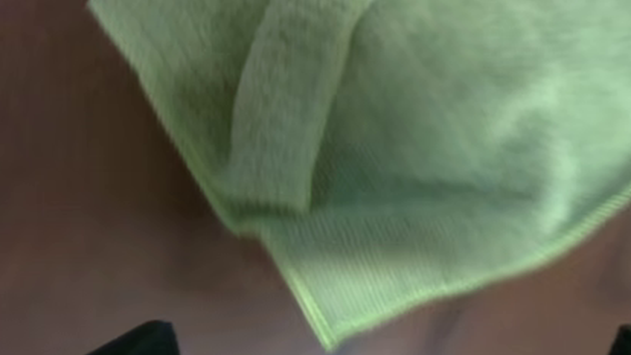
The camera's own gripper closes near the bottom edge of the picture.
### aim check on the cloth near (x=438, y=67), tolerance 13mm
no

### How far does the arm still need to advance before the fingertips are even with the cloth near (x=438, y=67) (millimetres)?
Ignoring sideways offset, the cloth near (x=438, y=67) is ahead of the fingertips along the gripper's axis by 133mm.

